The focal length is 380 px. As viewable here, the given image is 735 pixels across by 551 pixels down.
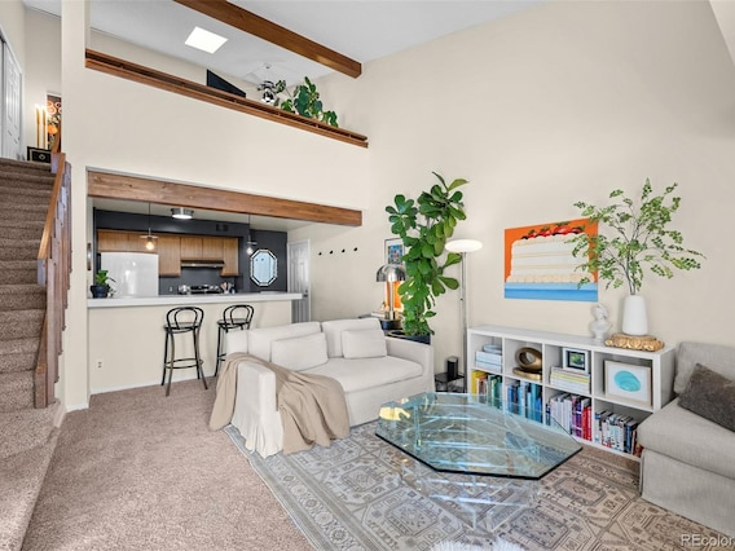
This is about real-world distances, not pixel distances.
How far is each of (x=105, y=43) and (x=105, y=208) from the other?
9.19 ft

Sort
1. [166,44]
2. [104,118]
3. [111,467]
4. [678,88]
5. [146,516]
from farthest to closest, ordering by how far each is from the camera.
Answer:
[166,44]
[104,118]
[678,88]
[111,467]
[146,516]

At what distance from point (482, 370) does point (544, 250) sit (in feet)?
4.31

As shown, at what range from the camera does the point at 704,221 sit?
2.91 m

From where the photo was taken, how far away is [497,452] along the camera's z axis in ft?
7.03

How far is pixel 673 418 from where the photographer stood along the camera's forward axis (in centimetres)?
231

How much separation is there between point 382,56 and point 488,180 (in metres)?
2.62

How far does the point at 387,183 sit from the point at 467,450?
3.98 m

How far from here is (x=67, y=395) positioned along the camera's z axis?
346 cm

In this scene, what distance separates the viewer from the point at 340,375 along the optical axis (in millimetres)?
3237

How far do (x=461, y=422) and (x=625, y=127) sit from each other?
2.80 metres

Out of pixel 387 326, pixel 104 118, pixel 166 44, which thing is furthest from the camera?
pixel 166 44

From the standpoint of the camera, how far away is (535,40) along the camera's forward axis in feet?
12.6

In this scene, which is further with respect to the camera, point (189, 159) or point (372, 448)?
point (189, 159)

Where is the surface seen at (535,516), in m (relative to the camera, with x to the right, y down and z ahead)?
(0.91, 1.31, 2.10)

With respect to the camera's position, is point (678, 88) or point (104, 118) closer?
point (678, 88)

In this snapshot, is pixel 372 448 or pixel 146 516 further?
pixel 372 448

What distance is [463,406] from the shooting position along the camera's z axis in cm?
283

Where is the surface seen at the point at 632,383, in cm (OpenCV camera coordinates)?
(190, 78, 282)

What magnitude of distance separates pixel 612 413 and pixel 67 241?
4.93 meters

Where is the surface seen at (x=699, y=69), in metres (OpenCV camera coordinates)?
(2.45, -1.53, 2.91)

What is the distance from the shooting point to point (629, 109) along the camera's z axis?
326 cm

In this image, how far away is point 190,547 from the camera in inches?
69.7
